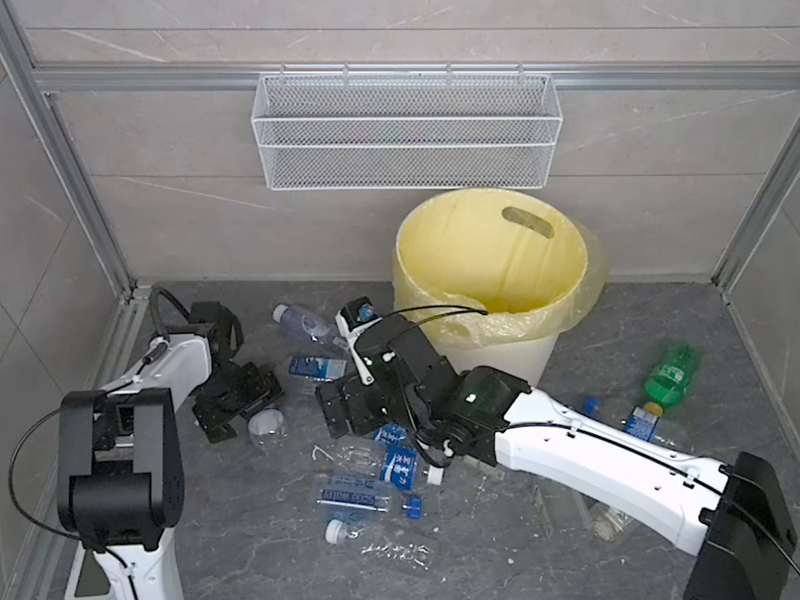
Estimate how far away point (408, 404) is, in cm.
59.9
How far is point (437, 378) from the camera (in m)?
0.607
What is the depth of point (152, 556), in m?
0.572
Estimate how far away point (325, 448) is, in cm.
99.4
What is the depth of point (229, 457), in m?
0.988
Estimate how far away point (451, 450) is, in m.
0.568
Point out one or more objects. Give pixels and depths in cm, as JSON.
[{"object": "clear bottle blue cap bottom", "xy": [345, 489], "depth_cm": 88.5}, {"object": "crushed clear bottle white cap", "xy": [338, 533], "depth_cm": 88.0}]
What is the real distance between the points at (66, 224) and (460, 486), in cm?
79.2
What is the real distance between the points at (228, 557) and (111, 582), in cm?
32.3
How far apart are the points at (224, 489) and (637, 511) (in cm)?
64.9
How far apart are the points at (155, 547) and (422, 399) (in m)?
0.278
